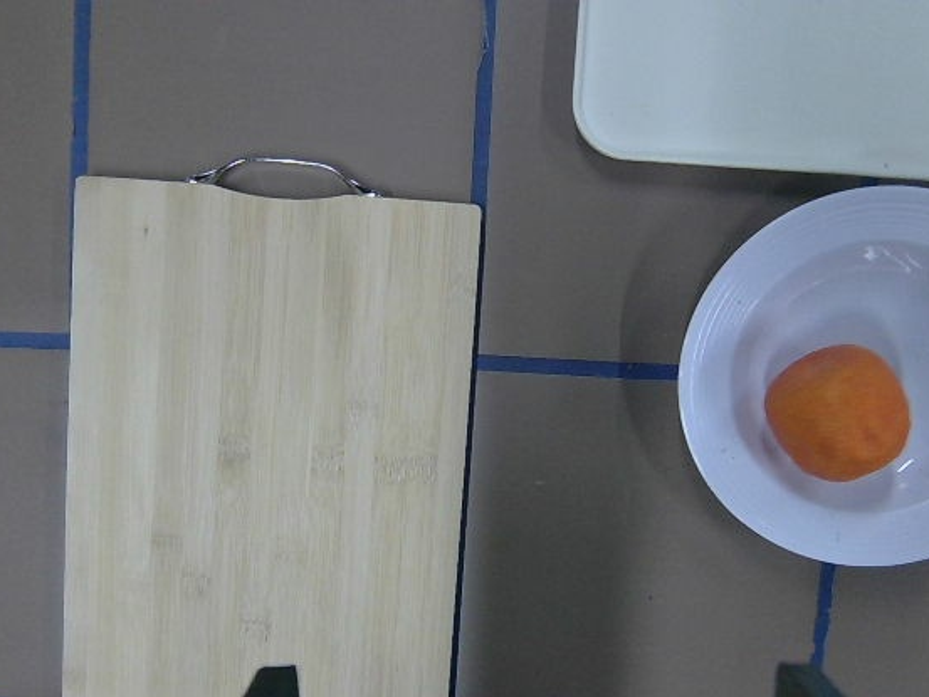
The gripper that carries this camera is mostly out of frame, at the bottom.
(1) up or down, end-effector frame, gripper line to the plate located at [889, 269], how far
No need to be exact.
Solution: Up 0.11 m.
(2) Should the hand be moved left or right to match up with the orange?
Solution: Right.
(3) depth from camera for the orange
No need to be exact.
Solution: About 0.45 m.
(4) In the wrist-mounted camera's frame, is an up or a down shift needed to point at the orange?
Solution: Up.
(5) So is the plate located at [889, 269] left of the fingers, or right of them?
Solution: Right.
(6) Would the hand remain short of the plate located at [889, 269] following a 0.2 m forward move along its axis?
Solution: Yes.
